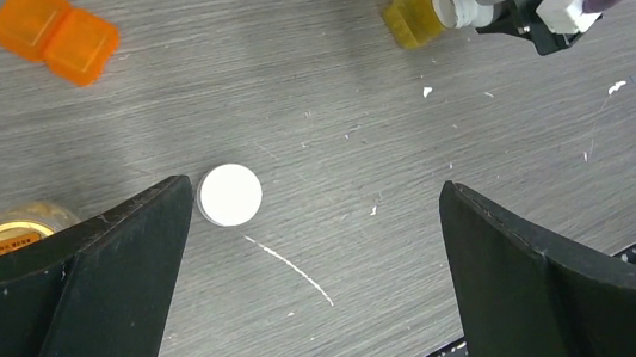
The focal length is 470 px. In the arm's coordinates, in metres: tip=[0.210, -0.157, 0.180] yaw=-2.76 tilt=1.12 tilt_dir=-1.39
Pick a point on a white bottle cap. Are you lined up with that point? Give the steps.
White bottle cap: pixel (229, 195)
Going straight down, the gripper lands at: (217, 206)
Error right in the image: about 0.007 m
Error up in the image: about 0.007 m
Image right, in the arm's axes = (cos(yaw), sin(yaw)) = (cos(-2.76), sin(-2.76)) = (-0.928, -0.372)
Image up, in the arm's axes = (-sin(yaw), cos(yaw)) = (0.372, -0.928)
Move = error right * image right + error up * image up = 0.007 * (-0.928, -0.372) + 0.007 * (0.372, -0.928) = (-0.004, -0.009) m
Target = tip + move = (0.210, -0.157) + (-0.004, -0.009) = (0.206, -0.166) m
Length of the move = sqrt((-0.004)^2 + (-0.009)^2) = 0.010 m
Lined up (within 0.02 m)? 0.010 < 0.02, so yes
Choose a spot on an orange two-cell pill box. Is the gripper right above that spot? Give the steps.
Orange two-cell pill box: pixel (38, 25)
Going straight down, the gripper lands at: (217, 206)
Error right in the image: about -0.106 m
Error up in the image: about 0.094 m
Image right, in the arm's axes = (cos(yaw), sin(yaw)) = (cos(-2.76), sin(-2.76)) = (-0.928, -0.372)
Image up, in the arm's axes = (-sin(yaw), cos(yaw)) = (0.372, -0.928)
Move = error right * image right + error up * image up = -0.106 * (-0.928, -0.372) + 0.094 * (0.372, -0.928) = (0.133, -0.048) m
Target = tip + move = (0.210, -0.157) + (0.133, -0.048) = (0.343, -0.205) m
Length of the move = sqrt(0.133^2 + (-0.048)^2) = 0.141 m
Lined up (within 0.02 m)? 0.141 >= 0.02, so no
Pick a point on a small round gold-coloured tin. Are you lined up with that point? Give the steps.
Small round gold-coloured tin: pixel (30, 222)
Going straight down, the gripper lands at: (217, 206)
Error right in the image: about -0.088 m
Error up in the image: about -0.012 m
Image right, in the arm's axes = (cos(yaw), sin(yaw)) = (cos(-2.76), sin(-2.76)) = (-0.928, -0.372)
Image up, in the arm's axes = (-sin(yaw), cos(yaw)) = (0.372, -0.928)
Move = error right * image right + error up * image up = -0.088 * (-0.928, -0.372) + (-0.012) * (0.372, -0.928) = (0.077, 0.044) m
Target = tip + move = (0.210, -0.157) + (0.077, 0.044) = (0.287, -0.113) m
Length of the move = sqrt(0.077^2 + 0.044^2) = 0.089 m
Lined up (within 0.02 m)? 0.089 >= 0.02, so no
